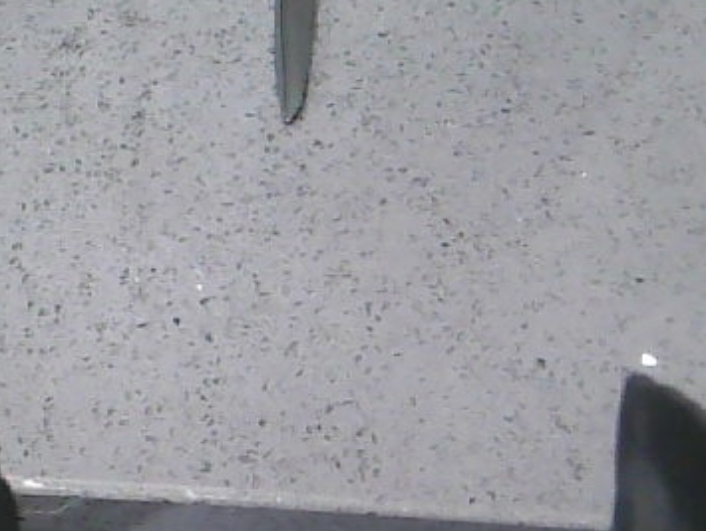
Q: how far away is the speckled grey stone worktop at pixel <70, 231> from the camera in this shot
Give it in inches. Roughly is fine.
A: 11 in
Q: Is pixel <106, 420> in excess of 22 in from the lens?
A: nope
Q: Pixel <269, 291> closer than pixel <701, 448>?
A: nope
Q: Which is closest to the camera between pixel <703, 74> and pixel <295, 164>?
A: pixel <295, 164>
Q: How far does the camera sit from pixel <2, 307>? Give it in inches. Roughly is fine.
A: 10 in
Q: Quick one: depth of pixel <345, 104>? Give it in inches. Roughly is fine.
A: 12 in
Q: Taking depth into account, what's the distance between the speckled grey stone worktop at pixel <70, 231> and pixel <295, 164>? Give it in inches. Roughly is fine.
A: 3 in
